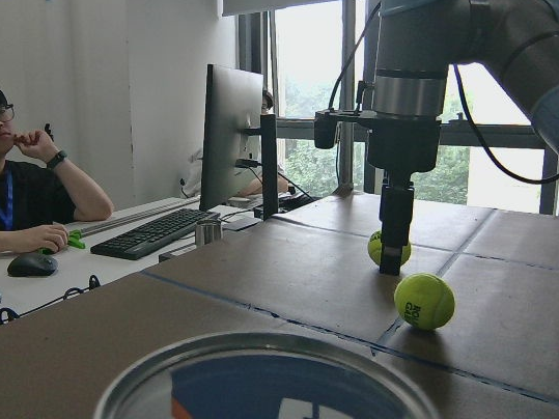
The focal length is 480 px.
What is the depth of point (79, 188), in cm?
146.5
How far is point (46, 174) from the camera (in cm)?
150.0
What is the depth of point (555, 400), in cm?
44.0
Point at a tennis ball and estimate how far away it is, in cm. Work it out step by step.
Pixel: (422, 297)
Opposite edges: (405, 320), (444, 281)
Size in pixels = √((444 - 405)² + (320 - 281)²) = 55 px
True size ≈ 6.5 cm
Depth = focal length · true size / size in pixels = 480 · 6.5 / 55 = 56.7 cm
